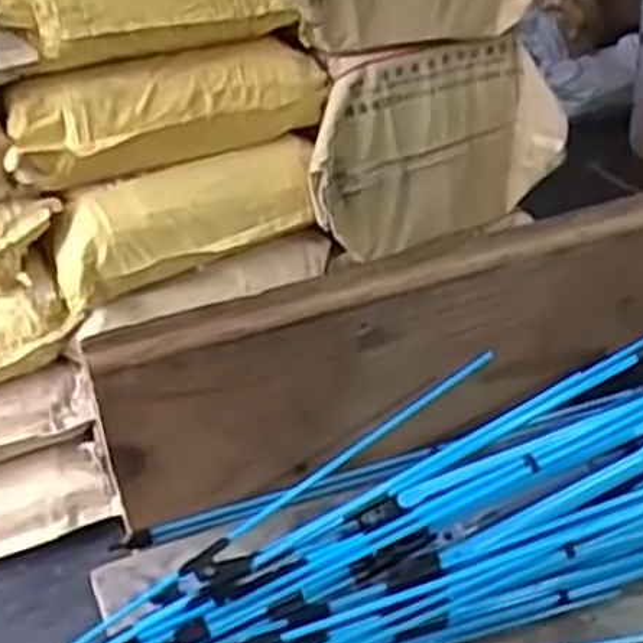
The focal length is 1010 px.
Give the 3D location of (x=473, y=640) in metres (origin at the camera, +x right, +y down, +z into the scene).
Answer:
(0.056, 0.117, 0.373)

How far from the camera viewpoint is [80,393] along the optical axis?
1.374 m

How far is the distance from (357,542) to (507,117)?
48.26 inches

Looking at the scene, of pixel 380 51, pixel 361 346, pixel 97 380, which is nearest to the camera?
pixel 97 380

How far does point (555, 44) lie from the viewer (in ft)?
9.095

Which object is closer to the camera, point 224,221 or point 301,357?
point 301,357

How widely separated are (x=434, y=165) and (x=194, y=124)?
0.368 meters

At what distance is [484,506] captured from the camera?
0.385m

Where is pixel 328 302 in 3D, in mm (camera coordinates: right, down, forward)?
(3, -8, 410)

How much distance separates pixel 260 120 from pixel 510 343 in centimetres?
95.0

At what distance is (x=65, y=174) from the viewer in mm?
1291

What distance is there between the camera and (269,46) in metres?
1.331

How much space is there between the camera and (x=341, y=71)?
1.351m

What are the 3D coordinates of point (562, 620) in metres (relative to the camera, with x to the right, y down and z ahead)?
(0.091, 0.113, 0.380)

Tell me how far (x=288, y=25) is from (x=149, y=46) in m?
0.188

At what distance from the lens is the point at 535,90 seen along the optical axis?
4.720ft

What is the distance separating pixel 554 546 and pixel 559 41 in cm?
260.7

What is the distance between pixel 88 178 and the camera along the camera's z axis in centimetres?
130.5

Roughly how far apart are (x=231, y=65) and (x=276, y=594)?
1064 millimetres

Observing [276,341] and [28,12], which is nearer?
[276,341]

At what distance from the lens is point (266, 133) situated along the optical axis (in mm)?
1365

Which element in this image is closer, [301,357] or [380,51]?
[301,357]

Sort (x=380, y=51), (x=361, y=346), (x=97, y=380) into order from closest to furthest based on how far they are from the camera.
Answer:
(x=97, y=380), (x=361, y=346), (x=380, y=51)
